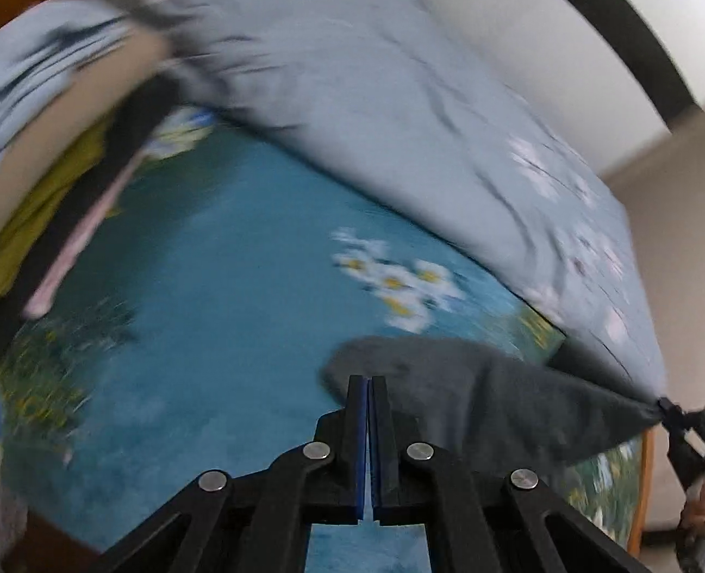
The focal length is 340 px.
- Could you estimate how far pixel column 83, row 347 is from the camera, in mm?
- 268 millimeters or so.
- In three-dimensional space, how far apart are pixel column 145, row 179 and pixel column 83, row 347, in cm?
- I get 22.5 centimeters.
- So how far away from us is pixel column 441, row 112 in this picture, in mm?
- Around 666 millimeters.
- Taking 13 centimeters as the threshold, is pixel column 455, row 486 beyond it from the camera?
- Nope.
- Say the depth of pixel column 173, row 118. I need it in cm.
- The camera is 41.0 centimeters from pixel column 173, row 118.
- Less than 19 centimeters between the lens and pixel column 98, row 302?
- Nope.
